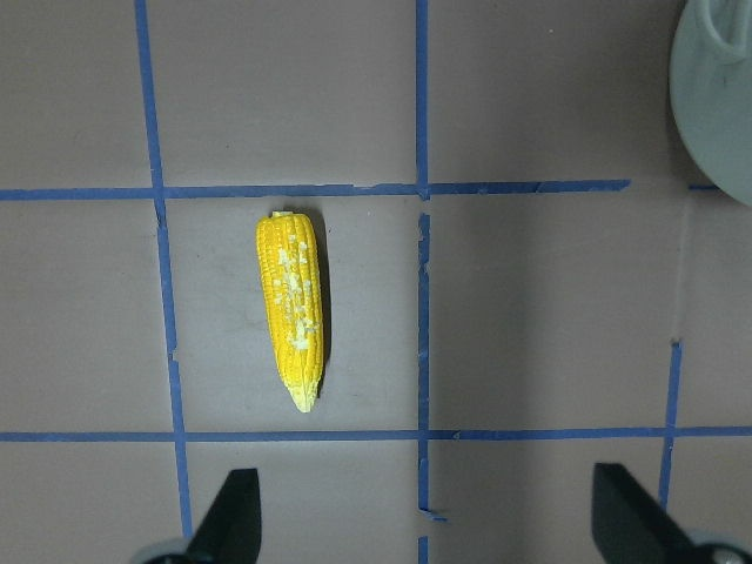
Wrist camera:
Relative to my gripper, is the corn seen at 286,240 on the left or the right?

Hmm, left.

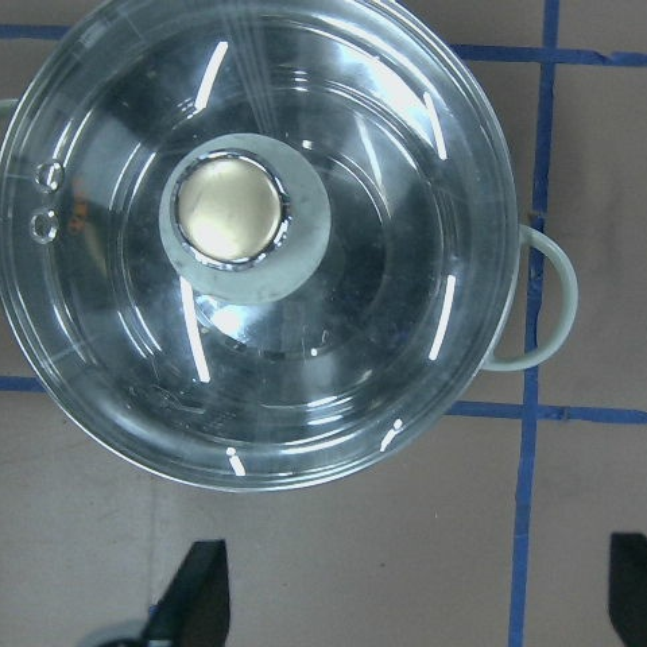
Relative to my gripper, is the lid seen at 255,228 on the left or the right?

Hmm, left.

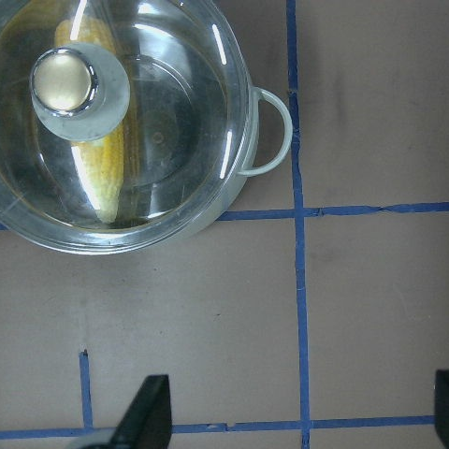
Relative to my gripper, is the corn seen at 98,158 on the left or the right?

Hmm, left.

